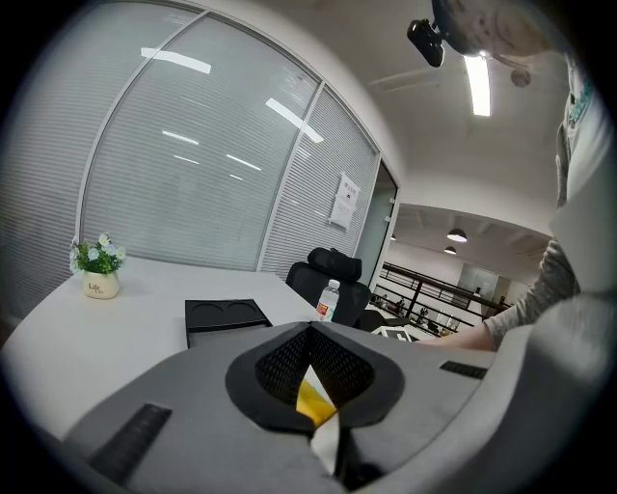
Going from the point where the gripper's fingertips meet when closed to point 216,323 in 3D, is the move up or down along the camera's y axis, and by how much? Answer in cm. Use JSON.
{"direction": "down", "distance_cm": 11.7}

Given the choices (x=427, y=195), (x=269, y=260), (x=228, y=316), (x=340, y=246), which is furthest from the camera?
(x=427, y=195)

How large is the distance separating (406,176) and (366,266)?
189.0cm

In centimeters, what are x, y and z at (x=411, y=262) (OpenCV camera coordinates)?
(351.2, 49.2, 444.1)

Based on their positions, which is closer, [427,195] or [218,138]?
[218,138]

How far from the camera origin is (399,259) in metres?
4.746

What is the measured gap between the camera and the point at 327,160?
1.142m

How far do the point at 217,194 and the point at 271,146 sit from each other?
1.521 feet

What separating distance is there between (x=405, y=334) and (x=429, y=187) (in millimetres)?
2844

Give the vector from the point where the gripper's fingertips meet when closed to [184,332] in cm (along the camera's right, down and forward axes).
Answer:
(-34.1, 17.0, 17.5)

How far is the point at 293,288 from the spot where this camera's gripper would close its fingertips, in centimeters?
85.0

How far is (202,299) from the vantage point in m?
0.453

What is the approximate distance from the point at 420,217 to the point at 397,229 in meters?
0.864

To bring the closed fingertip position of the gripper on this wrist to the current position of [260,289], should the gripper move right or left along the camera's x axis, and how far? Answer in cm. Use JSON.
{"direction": "left", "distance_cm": 25.8}

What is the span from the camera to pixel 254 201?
2.816 feet

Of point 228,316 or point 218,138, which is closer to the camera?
point 228,316

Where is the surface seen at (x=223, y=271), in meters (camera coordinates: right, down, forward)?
(-0.507, 0.134, 0.775)

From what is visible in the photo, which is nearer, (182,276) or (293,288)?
(182,276)

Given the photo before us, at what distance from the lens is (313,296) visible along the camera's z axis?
34.56 inches

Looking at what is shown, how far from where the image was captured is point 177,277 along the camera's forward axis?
519 millimetres

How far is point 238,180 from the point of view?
761 millimetres

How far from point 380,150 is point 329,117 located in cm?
93.4

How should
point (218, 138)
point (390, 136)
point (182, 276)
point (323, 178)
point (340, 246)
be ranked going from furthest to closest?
point (390, 136)
point (340, 246)
point (323, 178)
point (218, 138)
point (182, 276)

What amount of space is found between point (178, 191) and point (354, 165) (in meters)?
1.525

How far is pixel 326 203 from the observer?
125.7 centimetres

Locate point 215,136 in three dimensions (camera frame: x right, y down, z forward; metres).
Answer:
(-0.517, -0.617, 0.597)

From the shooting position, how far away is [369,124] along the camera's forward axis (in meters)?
1.358
